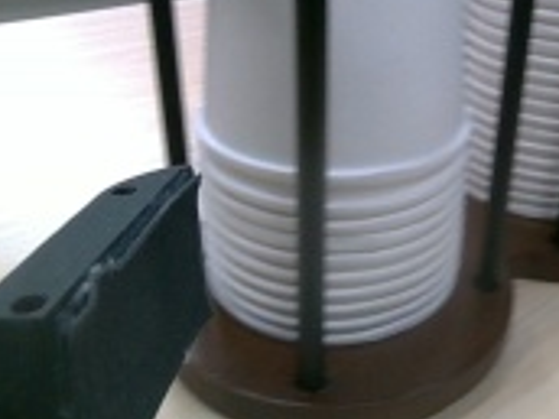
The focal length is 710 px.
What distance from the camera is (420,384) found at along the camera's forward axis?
17.7cm

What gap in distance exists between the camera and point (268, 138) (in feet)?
0.55

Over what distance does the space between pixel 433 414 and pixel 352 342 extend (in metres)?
0.03

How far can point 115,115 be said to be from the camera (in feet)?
1.15

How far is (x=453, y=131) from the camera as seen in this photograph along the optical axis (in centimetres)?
17.4

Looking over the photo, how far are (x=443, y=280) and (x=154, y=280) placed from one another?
12.4cm

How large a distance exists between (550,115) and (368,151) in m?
0.09

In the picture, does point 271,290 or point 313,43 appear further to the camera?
point 271,290

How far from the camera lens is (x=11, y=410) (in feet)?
0.23

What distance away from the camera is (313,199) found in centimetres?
14.8

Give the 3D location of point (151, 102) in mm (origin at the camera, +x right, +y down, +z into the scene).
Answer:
(-62, -54, 364)

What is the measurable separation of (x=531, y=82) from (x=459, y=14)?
0.06 m

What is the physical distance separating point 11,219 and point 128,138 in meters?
0.07

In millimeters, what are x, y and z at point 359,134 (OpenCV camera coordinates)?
(19, -17, 161)

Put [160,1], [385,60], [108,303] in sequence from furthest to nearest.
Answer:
[160,1], [385,60], [108,303]

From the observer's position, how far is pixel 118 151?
0.32 m

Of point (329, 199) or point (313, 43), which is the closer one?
point (313, 43)

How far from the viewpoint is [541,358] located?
19.8 centimetres

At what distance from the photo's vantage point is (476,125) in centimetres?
23.8

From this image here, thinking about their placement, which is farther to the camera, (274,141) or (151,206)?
(274,141)

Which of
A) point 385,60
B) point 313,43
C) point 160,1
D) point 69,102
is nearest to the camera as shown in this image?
point 313,43

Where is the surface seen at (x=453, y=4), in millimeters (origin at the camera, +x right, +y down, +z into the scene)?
(41, -48, 160)

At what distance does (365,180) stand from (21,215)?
0.16 metres
